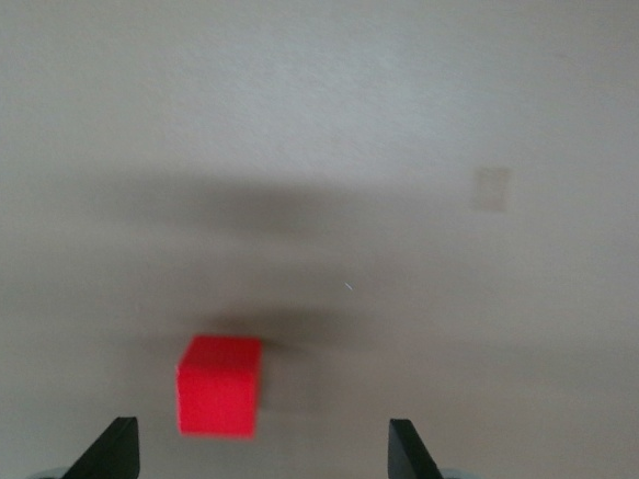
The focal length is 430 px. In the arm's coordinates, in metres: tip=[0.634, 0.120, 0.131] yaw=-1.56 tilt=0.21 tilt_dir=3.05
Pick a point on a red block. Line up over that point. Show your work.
Red block: at (218, 366)
Going straight down, the gripper lands at: (281, 296)
Error right in the picture: about -0.038 m
Error up in the picture: about -0.031 m
Picture right, in the arm's axes = (cos(yaw), sin(yaw)) = (cos(-1.56), sin(-1.56)) = (0.011, -1.000)
Picture up, in the arm's axes = (-sin(yaw), cos(yaw)) = (1.000, 0.011)
Move = error right * picture right + error up * picture up = -0.038 * (0.011, -1.000) + (-0.031) * (1.000, 0.011) = (-0.031, 0.038) m
Target = tip + move = (0.634, 0.120) + (-0.031, 0.038) = (0.603, 0.158) m
Distance to move = sqrt((-0.031)^2 + 0.038^2) = 0.049 m
Lined up before the move (within 0.02 m)? 0.049 >= 0.02, so no
